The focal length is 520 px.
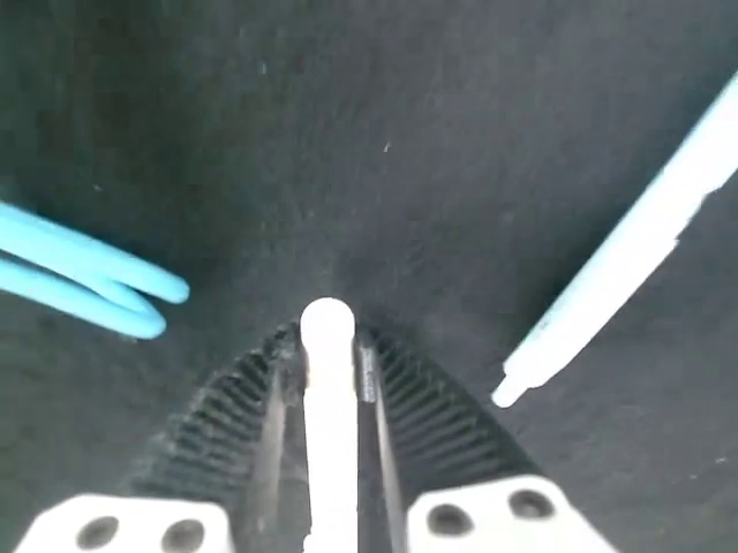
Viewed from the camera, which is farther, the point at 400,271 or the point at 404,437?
the point at 400,271

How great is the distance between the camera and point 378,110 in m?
0.12

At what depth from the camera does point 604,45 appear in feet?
0.36

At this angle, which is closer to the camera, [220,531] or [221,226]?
[220,531]

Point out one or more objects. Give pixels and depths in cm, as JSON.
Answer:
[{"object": "white pen", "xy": [331, 461], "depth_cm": 13.2}]

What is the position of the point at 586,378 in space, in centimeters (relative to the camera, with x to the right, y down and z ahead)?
(6.2, 3.0, 14.6)

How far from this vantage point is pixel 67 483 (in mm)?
177

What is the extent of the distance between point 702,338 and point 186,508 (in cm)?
13.2

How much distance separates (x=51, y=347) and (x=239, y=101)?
9.3 centimetres

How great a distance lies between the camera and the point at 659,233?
0.395 ft

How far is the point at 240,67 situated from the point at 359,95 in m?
0.03

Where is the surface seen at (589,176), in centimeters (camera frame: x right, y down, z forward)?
(5.3, -2.2, 12.3)

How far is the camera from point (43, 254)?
12.6cm

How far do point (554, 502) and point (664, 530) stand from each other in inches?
5.07

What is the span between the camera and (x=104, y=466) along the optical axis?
0.17 meters

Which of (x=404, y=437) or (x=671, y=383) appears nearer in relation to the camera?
(x=404, y=437)

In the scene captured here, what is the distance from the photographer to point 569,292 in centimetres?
13.2

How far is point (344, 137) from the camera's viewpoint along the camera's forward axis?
0.399 feet
